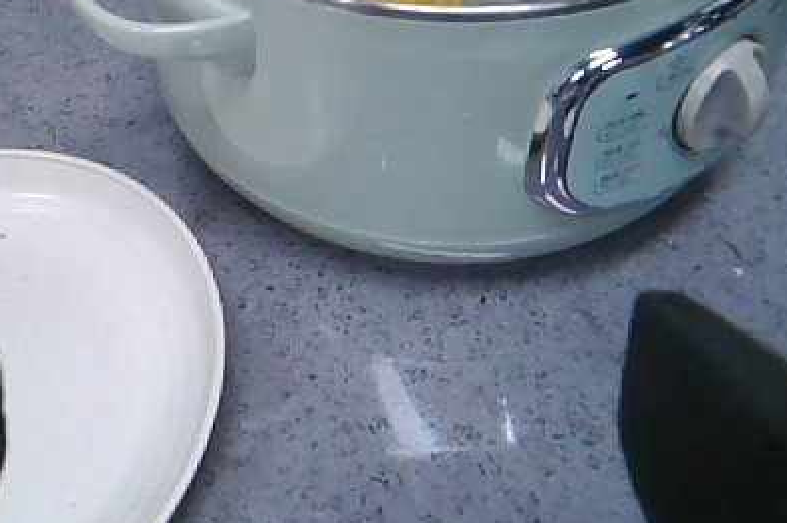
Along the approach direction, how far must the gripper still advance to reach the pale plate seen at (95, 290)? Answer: 22.5 cm
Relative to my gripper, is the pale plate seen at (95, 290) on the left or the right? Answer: left
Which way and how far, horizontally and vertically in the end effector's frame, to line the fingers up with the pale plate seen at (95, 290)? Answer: 7.8 cm left, then 12.6 cm down
